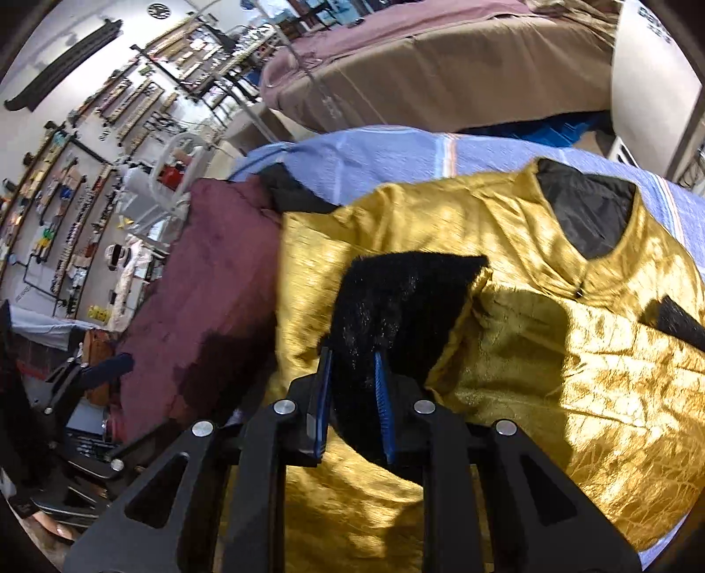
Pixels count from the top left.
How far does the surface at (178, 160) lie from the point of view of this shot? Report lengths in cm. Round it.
Roughly 79 centimeters.
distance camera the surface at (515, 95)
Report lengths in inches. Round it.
Depth: 26 inches.
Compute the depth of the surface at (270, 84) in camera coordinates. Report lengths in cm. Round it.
It's 86 centimeters away.
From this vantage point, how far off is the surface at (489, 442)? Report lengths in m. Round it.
Estimated at 0.06 meters.
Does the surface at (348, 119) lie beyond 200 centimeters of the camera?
no
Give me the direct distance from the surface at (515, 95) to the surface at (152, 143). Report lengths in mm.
Approximately 3665 millimeters.
